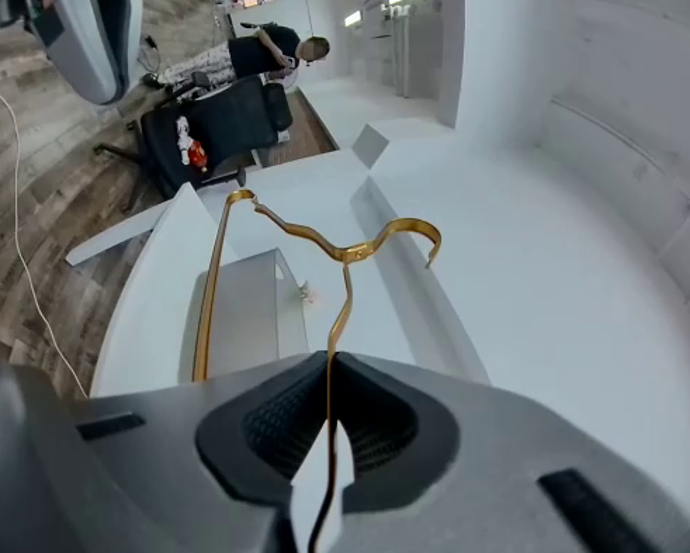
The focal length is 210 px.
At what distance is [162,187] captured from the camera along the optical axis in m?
1.116

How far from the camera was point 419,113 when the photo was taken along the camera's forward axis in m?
1.929

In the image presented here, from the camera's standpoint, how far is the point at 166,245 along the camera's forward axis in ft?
1.288

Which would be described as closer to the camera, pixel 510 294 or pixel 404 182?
pixel 510 294

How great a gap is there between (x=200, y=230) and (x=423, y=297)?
2.857 feet

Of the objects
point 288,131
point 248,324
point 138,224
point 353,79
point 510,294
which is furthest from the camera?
point 353,79

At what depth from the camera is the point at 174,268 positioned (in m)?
0.415

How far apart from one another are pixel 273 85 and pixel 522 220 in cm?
171.7

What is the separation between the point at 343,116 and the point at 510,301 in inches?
97.17

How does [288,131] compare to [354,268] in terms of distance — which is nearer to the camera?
[354,268]

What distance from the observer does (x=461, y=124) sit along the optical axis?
1095 mm

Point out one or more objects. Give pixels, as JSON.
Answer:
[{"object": "hook", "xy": [415, 224]}, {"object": "hanger", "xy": [347, 294]}]

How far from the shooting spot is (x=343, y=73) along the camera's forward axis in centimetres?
386.7

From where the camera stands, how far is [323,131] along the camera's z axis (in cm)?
216.3

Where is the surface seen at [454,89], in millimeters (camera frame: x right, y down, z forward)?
(715, -1140, 952)

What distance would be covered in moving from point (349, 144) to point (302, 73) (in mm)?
4471

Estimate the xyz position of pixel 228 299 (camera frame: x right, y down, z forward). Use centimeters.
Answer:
(-26.3, 5.6, 44.4)

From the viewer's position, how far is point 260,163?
1.654m
